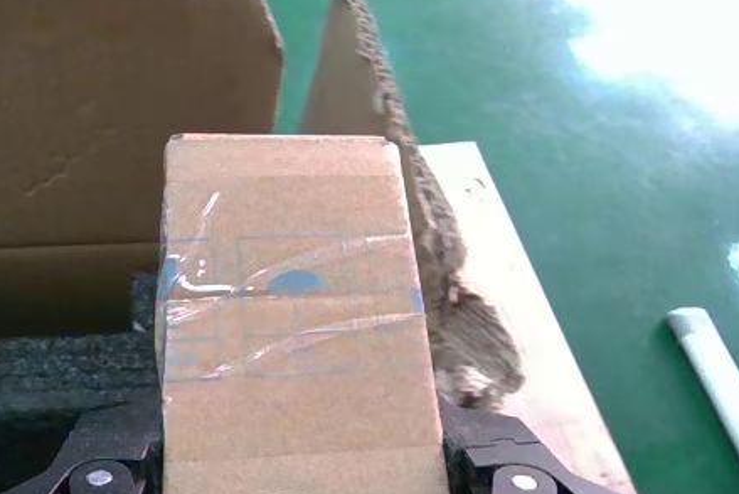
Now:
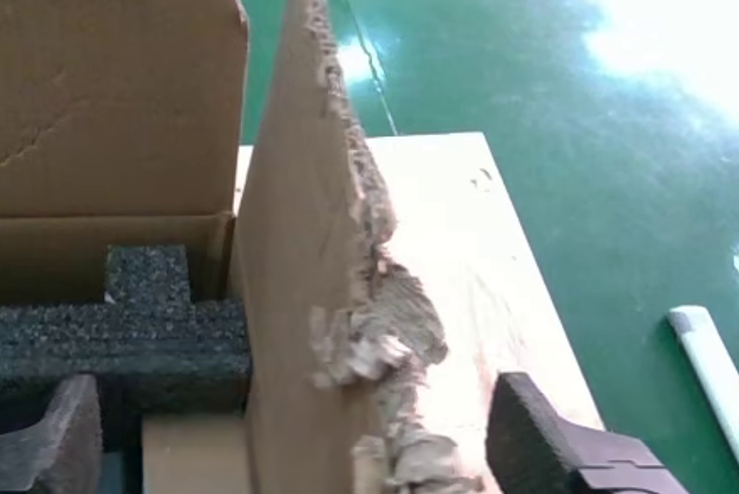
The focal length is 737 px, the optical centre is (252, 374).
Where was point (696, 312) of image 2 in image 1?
[695, 314]
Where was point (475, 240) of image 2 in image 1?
[474, 248]
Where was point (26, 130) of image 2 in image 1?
[52, 157]
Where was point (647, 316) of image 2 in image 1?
[646, 319]
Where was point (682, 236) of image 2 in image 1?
[678, 239]
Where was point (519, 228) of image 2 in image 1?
[517, 235]
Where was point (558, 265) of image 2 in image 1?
[556, 271]
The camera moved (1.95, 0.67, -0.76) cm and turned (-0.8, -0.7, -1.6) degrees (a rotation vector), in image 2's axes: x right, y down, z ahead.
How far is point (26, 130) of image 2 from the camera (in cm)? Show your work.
Same point in image 1: (52, 157)
Lens distortion: small
Without the rotation = (52, 157) rotated by (0.8, 0.7, 1.6) degrees = (67, 141)
Parallax in x = 67 - 26 = 41 px
Pixels from centre = 67 - 252 = -185 px
Depth = (focal length * move right - pixels from centre * move ahead) / parallax = (737 * 1.95 - (-185) * (-0.76)) / 41 = (1437.15 - 140.6) / 41 = 1296.55 / 41 = 31.6 cm
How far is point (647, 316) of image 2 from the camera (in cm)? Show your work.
Same point in image 1: (646, 319)
Lens distortion: small
Without the rotation = (646, 319) rotated by (0.8, 0.7, 1.6) degrees = (660, 319)
Parallax in x = 660 - 647 = 13 px
Pixels from centre = 660 - 252 = 408 px
Depth = (focal length * move right - pixels from centre * move ahead) / parallax = (737 * 1.95 - 408 * (-0.76)) / 13 = (1437.15 - (-310.08)) / 13 = 1747.23 / 13 = 134.4 cm
